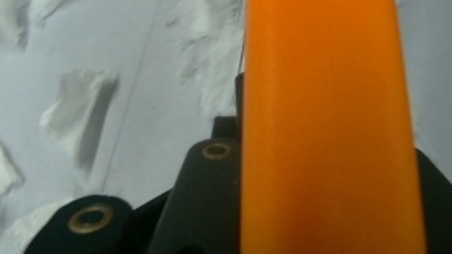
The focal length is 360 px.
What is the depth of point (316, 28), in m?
0.07
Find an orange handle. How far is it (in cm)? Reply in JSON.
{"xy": [333, 243], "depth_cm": 5.8}
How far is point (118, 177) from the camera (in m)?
0.18
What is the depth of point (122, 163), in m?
0.18
